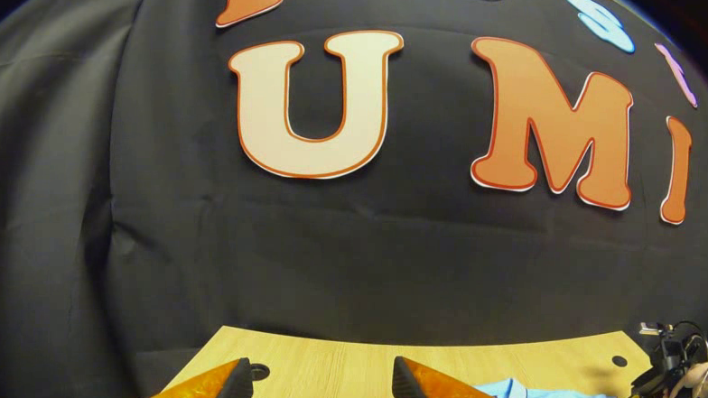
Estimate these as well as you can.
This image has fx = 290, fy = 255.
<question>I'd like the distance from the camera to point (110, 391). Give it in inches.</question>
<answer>12.4 inches.</answer>
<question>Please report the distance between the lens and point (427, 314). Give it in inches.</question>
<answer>20.4 inches.</answer>
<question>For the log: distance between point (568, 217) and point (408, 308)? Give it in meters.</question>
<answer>0.365 meters.</answer>
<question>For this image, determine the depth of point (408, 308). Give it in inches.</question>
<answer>20.4 inches.</answer>
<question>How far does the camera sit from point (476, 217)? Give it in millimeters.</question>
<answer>457 millimeters.</answer>
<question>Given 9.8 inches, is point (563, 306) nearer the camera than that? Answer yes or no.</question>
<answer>No.</answer>
